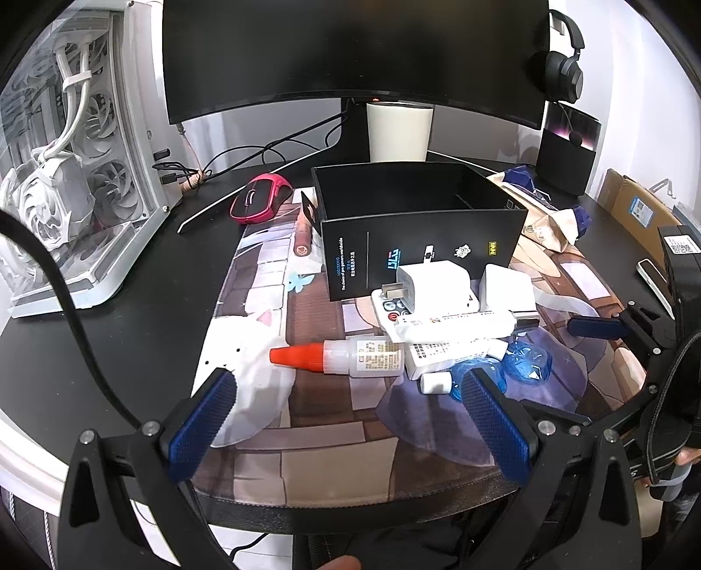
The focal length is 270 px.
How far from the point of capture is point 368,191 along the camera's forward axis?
27.6 centimetres

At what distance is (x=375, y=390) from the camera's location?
162 millimetres

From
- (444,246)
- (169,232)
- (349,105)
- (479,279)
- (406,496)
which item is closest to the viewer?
(406,496)

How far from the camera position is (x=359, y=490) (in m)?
0.116

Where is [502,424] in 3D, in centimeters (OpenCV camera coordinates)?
(5.2, 4.5, 7.1)

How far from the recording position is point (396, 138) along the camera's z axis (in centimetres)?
27.9

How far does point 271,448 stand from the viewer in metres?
0.134

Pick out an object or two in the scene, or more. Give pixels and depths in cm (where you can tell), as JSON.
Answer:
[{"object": "white square block", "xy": [508, 290], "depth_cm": 18.7}, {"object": "black open-topped box", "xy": [421, 254], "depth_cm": 19.9}, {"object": "pink mouse", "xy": [261, 200], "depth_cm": 30.5}, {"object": "white charger plug", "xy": [432, 287], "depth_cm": 17.0}, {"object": "white PC case", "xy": [75, 176]}, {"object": "brown tube", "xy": [302, 237], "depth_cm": 26.9}]

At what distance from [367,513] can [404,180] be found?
0.296 metres

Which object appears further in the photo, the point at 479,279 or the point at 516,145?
the point at 516,145

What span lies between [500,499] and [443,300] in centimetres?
13.7

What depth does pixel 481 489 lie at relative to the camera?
0.109m

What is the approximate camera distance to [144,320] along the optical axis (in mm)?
208

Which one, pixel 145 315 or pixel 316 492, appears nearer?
pixel 316 492

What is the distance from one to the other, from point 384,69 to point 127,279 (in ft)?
1.434

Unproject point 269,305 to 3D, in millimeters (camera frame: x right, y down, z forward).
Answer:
(-66, 12, 217)

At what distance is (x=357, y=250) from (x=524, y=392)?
0.515 feet

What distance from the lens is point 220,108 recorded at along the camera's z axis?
0.282 metres
